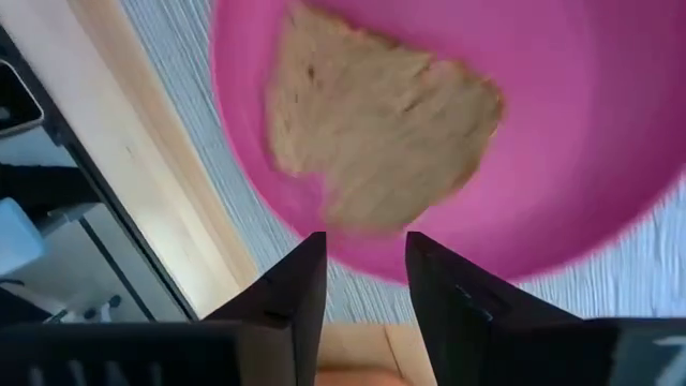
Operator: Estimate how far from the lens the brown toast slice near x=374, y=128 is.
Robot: ~17 centimeters
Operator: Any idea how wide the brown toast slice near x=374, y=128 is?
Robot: ~11 centimeters
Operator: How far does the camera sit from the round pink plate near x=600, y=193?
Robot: ~15 centimeters
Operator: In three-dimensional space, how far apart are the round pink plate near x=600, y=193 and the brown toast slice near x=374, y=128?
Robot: ~10 centimeters
